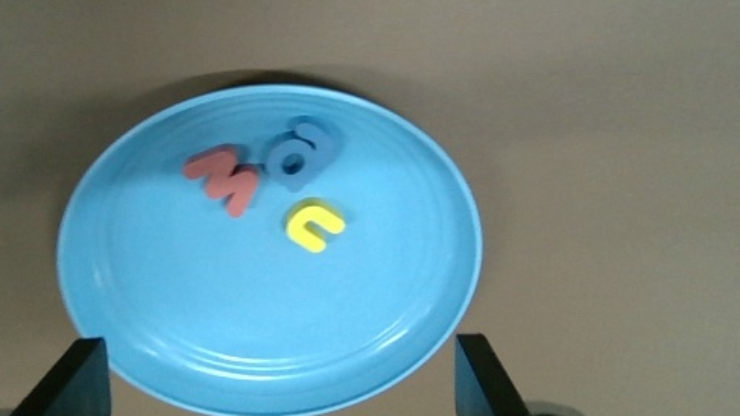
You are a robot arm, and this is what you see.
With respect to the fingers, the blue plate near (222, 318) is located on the left.
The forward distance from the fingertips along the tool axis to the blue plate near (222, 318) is 14.1 centimetres.
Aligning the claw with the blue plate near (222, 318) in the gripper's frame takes 4.1 centimetres left and 5.7 centimetres down.
